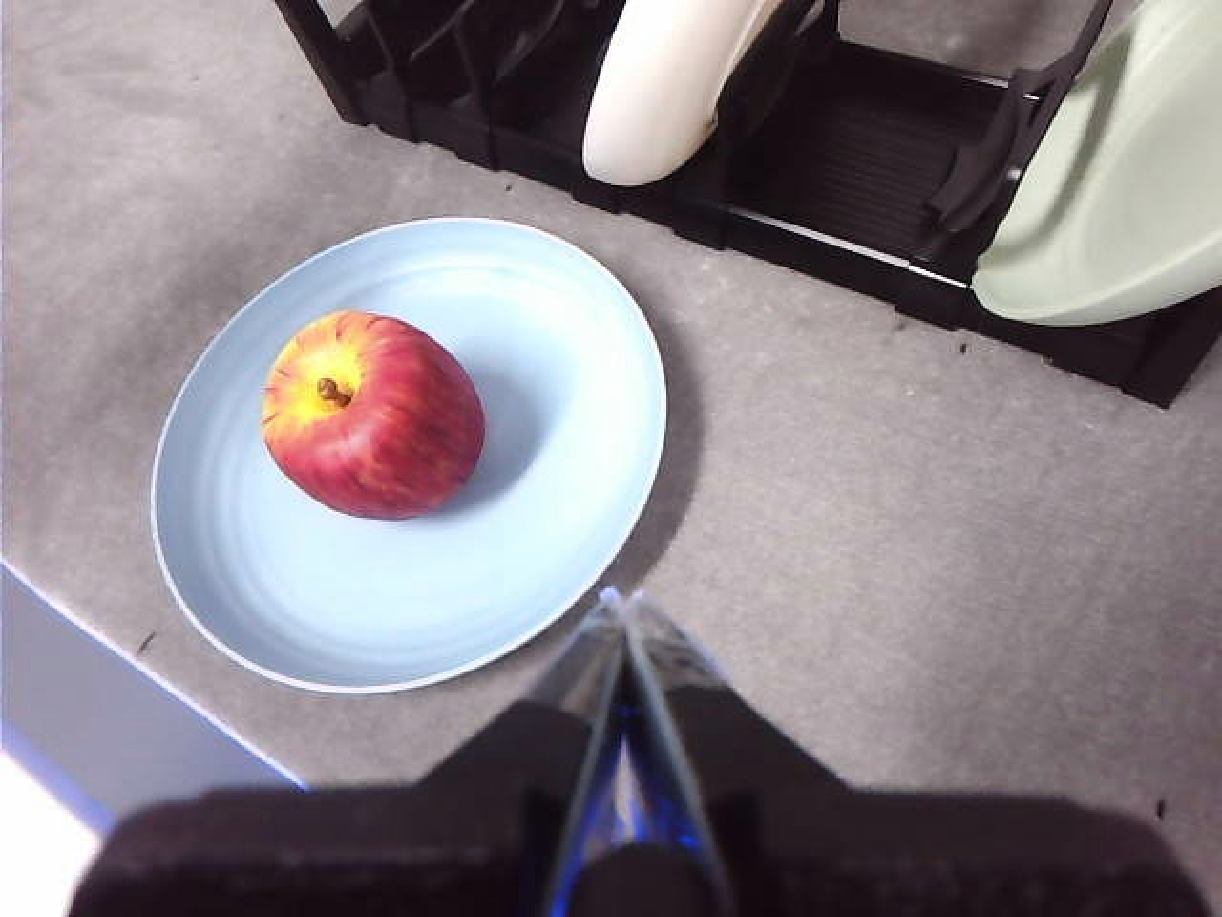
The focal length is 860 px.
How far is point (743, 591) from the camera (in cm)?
30.1
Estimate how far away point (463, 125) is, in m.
0.397
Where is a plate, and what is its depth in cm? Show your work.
Position in the image: (552, 421)
Opposite edges: (165, 577), (651, 334)
Span in pixels = sqrt((651 - 165)^2 + (577 - 334)^2) = 543 px
Physical span: about 19.8 cm
Distance = focal length * physical span / span in pixels = 860 * 19.8 / 543 = 31.4 cm
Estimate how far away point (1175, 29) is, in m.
0.317
